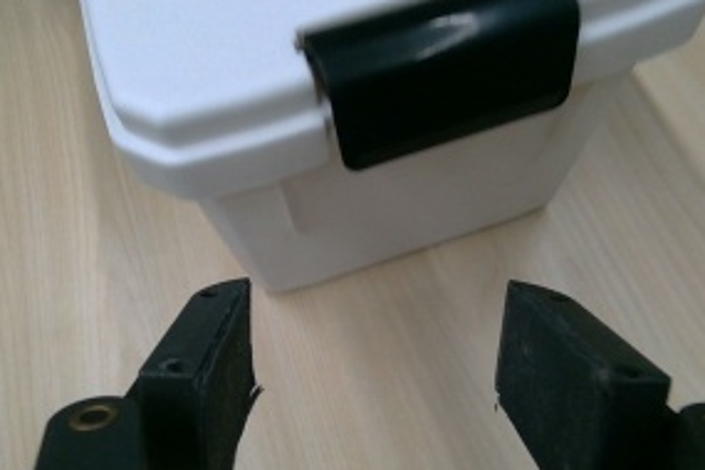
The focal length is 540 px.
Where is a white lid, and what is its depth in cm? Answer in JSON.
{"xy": [213, 105], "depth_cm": 13.4}
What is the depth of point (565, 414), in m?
0.080
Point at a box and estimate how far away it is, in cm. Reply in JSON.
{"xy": [278, 85], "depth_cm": 13.4}
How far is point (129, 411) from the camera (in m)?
0.067
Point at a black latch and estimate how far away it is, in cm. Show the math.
Pixel: (448, 65)
Endpoints: (332, 101), (578, 23)
Size in the image = sqrt((578 - 332)^2 + (101 - 23)^2) = 258 px
Real size ≈ 6.6 cm
Depth = focal length * real size / size in the image = 540 * 6.6 / 258 = 13.8 cm
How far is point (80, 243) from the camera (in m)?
0.292
